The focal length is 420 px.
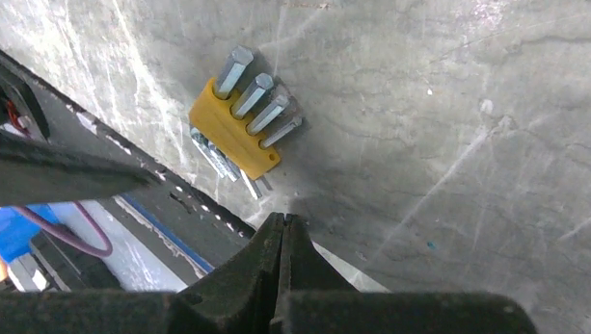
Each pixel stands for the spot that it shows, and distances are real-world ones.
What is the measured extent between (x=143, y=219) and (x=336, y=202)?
0.212 meters

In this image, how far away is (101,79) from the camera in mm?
221

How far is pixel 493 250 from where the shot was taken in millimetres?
94

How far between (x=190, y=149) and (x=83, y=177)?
0.209 ft

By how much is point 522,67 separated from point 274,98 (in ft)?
0.224

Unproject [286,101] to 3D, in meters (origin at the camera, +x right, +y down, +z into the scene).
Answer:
(-0.002, -0.018, 0.115)

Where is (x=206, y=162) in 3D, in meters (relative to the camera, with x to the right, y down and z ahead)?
(-0.038, -0.002, 0.182)

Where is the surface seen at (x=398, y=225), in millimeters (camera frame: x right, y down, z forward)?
(28, 16, 113)

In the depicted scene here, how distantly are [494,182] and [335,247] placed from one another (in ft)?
0.224

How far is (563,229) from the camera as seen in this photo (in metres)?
0.079

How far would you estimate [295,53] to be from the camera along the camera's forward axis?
0.349ft

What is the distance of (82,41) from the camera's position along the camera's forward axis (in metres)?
0.214

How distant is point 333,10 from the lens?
90 mm

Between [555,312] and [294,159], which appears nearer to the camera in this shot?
[555,312]

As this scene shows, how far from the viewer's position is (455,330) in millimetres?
31

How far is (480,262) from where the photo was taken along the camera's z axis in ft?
0.323

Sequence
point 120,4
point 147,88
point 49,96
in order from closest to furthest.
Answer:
point 120,4 < point 147,88 < point 49,96

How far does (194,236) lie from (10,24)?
0.212 meters

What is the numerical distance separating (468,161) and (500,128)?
0.011 meters

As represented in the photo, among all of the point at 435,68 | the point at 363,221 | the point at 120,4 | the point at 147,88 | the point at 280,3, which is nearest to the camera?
the point at 435,68

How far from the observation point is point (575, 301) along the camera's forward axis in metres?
0.085

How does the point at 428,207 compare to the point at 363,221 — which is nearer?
the point at 428,207
